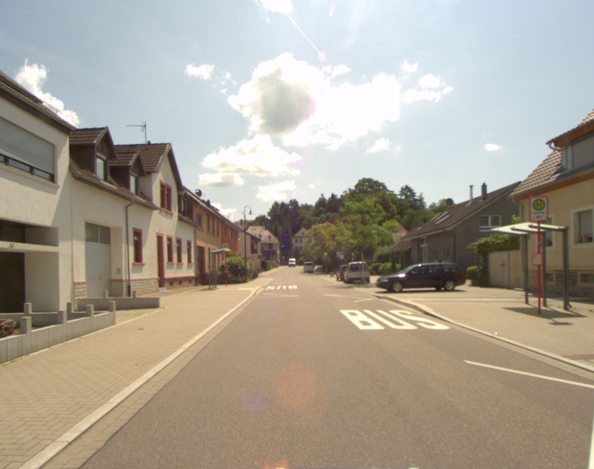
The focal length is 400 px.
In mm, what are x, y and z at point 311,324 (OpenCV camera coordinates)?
(329, 2237, 9602)

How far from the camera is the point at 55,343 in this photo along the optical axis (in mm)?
7265

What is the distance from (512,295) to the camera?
14.6 metres

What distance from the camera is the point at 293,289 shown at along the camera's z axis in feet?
70.2

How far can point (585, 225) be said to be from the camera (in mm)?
16479

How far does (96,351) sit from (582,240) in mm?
17839

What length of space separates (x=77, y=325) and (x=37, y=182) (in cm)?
552

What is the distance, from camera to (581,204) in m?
16.9

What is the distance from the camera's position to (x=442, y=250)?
38.7 meters

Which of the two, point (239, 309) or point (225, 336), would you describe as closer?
point (225, 336)

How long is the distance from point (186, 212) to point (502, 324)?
24.5 meters

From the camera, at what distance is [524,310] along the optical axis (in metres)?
10.7

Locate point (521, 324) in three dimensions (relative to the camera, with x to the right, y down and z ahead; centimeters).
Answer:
(488, 200, 874)

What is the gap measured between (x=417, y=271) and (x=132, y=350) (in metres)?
16.3

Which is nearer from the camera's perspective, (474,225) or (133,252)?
(133,252)

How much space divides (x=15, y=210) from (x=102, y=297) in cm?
669

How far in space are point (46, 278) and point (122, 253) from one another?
509 cm

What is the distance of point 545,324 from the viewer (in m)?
8.67

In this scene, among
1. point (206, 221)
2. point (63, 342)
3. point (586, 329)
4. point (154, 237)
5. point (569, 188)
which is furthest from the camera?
point (206, 221)

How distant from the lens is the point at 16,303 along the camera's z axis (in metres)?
12.8

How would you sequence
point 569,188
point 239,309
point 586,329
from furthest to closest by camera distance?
point 569,188 → point 239,309 → point 586,329

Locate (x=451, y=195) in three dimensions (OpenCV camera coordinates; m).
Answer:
(18.02, -4.39, 48.20)

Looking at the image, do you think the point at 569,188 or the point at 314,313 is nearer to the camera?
the point at 314,313
